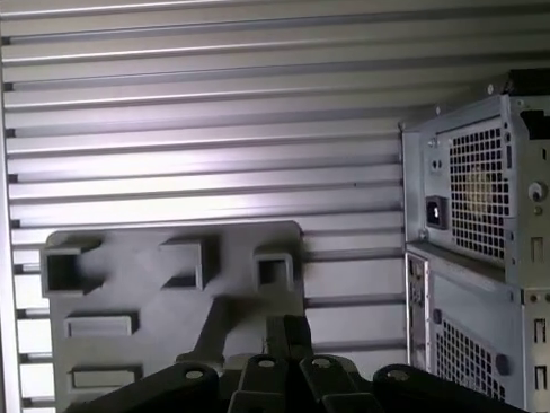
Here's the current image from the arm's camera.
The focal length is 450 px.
Question: Which is nearest the camera out of the surface at (473, 214) and the grey holder plate located at (169, 293)?
Answer: The surface at (473, 214).

Question: I want to know how far the surface at (449, 201) is from the camera.
Answer: Approx. 32 cm.

Question: Compute the depth of the surface at (434, 357) in camera coordinates.
Answer: Approx. 32 cm.

